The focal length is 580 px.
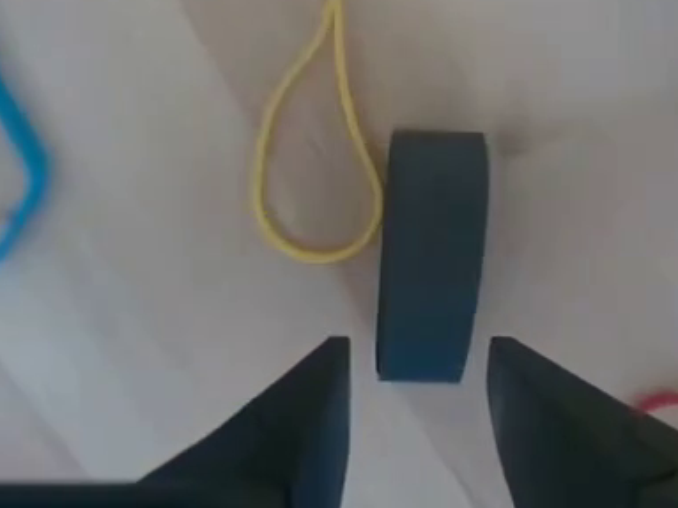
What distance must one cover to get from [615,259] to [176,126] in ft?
0.344

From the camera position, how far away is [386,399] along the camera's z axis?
147 mm

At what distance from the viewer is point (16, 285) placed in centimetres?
14.5

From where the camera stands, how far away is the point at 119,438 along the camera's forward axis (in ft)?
0.517

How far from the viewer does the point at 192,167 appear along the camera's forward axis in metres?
0.132

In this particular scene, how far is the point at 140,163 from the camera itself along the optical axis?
13.3 centimetres

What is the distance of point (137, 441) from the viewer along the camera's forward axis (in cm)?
15.8

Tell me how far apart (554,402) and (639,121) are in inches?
3.02

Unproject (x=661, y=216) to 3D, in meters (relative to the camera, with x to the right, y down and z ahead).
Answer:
(0.073, -0.008, 0.127)

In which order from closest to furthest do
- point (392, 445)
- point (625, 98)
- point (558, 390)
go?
point (558, 390)
point (625, 98)
point (392, 445)

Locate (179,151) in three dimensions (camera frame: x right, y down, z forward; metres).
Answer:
(-0.036, -0.023, 0.131)

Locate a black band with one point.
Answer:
(432,278)

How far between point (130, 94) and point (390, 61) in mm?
58

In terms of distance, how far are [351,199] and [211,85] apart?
39 millimetres

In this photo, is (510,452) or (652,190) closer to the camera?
(510,452)

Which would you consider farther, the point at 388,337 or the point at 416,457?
the point at 416,457

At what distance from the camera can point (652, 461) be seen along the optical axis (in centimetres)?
5.9

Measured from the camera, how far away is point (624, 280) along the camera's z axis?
5.21 inches
